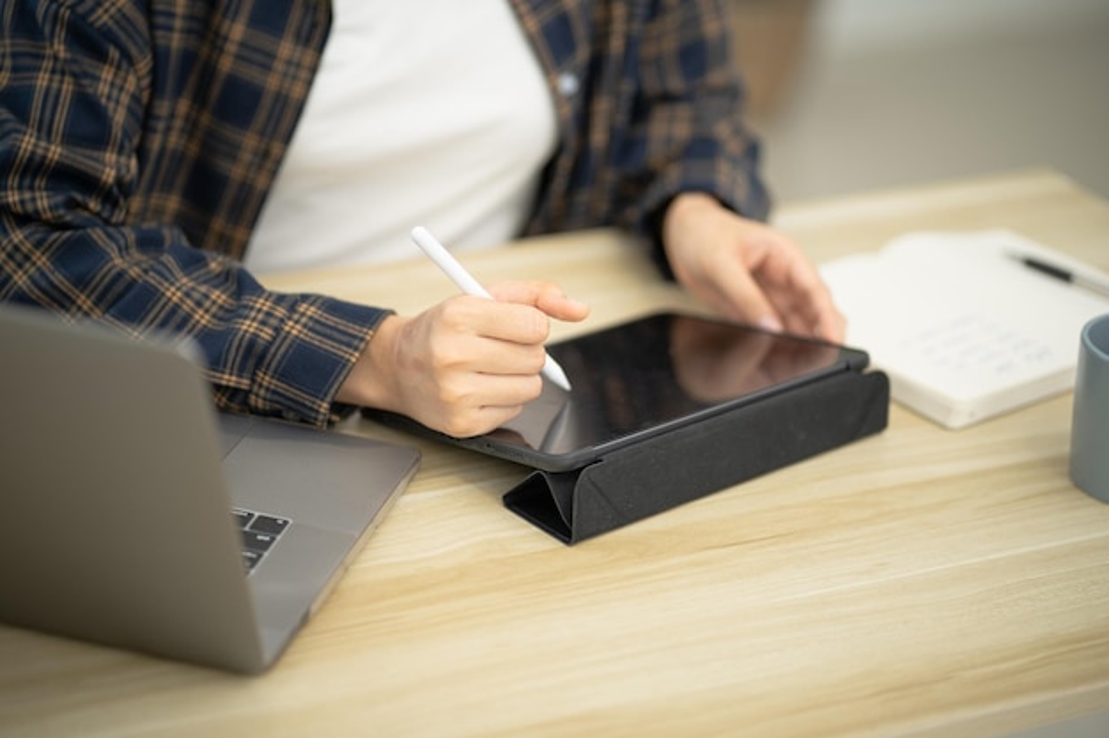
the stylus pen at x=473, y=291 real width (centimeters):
1.0
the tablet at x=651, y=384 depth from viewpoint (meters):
1.115
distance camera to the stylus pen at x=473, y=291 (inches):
43.0
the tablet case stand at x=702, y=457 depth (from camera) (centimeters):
106.2
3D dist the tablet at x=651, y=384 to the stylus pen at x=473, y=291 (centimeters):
12.2
